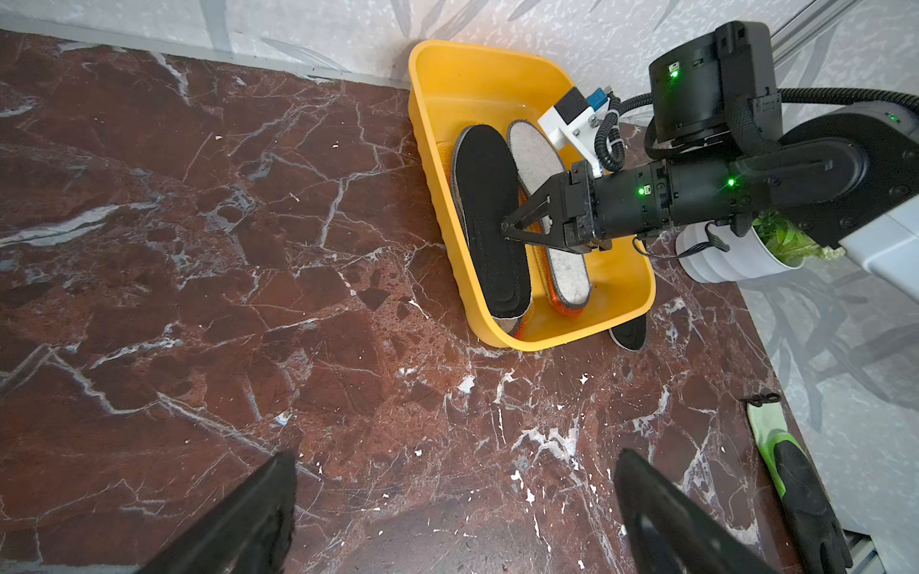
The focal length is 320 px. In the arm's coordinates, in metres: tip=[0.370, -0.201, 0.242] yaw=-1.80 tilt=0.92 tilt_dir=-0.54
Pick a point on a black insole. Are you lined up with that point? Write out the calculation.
Black insole: pixel (483, 172)
Where the gripper would land if it went straight down: (363, 440)
Gap right in the image: about 0.105 m
Gap up in the image: about 0.276 m
Image right, in the arm's axes = (cos(yaw), sin(yaw)) = (cos(-1.80), sin(-1.80)) = (-0.227, -0.974)
Image up, in the arm's axes = (-sin(yaw), cos(yaw)) = (0.974, -0.227)
Move = gap right * image right + gap up * image up = 0.105 * (-0.227, -0.974) + 0.276 * (0.974, -0.227) = (0.245, -0.165) m
Goal = tip + move = (0.370, -0.201) + (0.245, -0.165) = (0.615, -0.366) m
Length of the move = sqrt(0.245^2 + (-0.165)^2) = 0.295 m
Lined up (within 0.02 m)? 0.295 >= 0.02, so no
